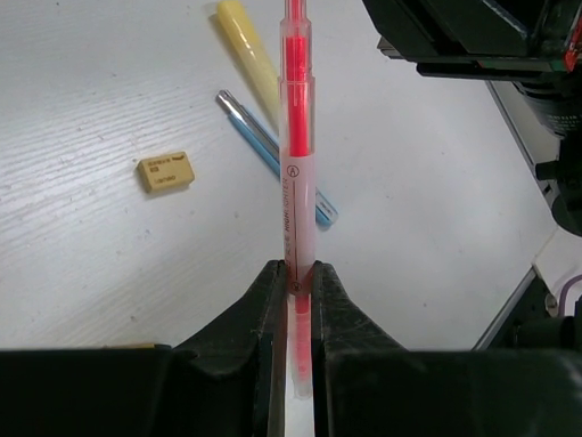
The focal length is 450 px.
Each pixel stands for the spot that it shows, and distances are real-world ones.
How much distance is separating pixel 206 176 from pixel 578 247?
1.861 feet

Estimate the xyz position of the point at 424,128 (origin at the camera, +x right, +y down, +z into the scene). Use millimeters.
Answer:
(152, -103, 500)

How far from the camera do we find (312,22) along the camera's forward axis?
447mm

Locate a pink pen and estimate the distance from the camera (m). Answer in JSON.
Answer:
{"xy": [295, 114], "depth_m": 0.123}

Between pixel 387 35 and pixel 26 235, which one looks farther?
pixel 26 235

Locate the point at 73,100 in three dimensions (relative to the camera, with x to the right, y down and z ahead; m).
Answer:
(-0.143, -0.078, 0.303)

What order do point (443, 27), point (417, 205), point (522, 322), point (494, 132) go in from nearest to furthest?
1. point (443, 27)
2. point (417, 205)
3. point (522, 322)
4. point (494, 132)

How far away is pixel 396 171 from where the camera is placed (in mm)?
457

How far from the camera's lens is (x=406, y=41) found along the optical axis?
151 millimetres

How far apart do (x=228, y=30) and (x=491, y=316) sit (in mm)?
396

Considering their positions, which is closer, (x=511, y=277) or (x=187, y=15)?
(x=187, y=15)

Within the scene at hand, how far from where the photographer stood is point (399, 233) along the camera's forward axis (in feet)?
1.427

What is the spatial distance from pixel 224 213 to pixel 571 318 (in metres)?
0.369

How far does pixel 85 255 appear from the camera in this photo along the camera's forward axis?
0.931 feet

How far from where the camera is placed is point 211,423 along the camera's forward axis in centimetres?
5.4

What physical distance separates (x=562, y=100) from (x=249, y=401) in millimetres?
201

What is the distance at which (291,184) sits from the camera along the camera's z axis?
13.1 cm

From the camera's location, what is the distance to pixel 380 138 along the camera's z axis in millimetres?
457
